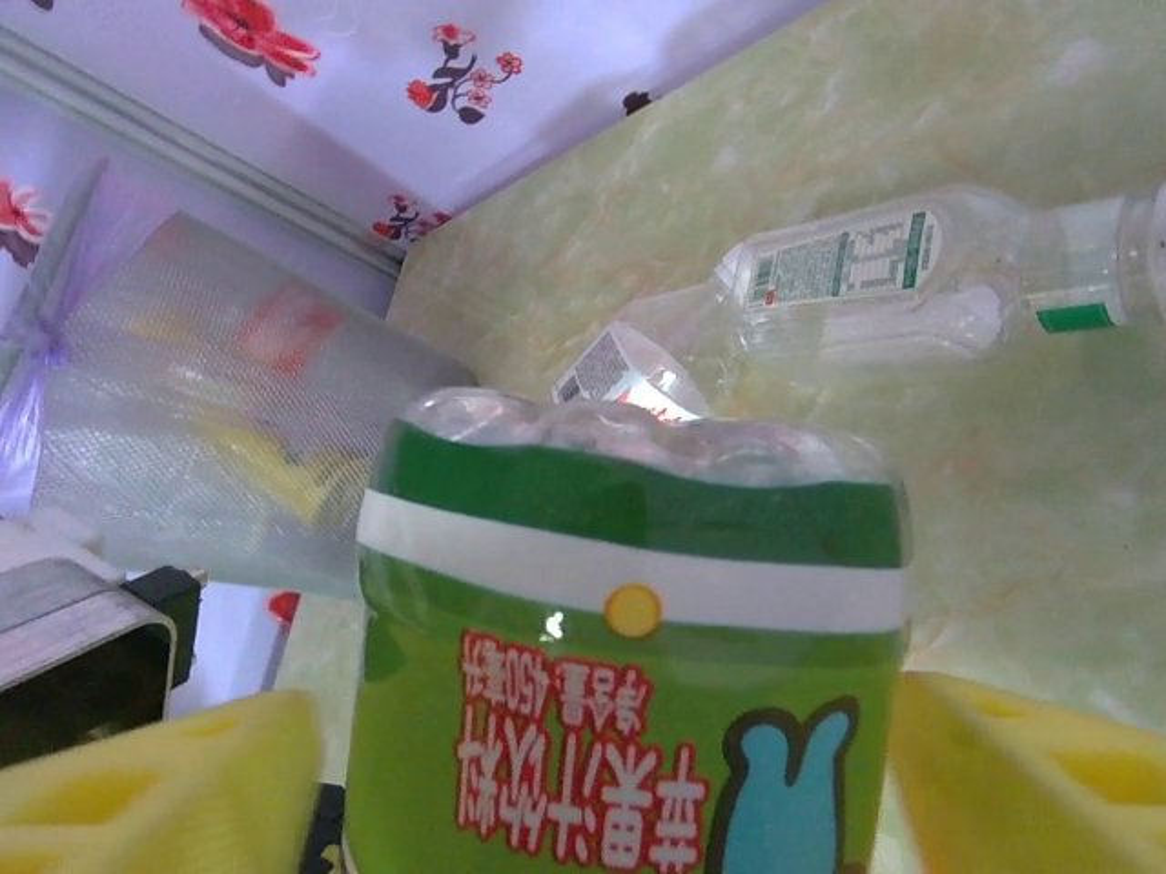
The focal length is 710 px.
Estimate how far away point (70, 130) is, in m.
0.654
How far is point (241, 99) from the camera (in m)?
0.632
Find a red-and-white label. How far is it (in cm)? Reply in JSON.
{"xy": [625, 809], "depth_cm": 6.0}
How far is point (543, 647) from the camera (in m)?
0.061
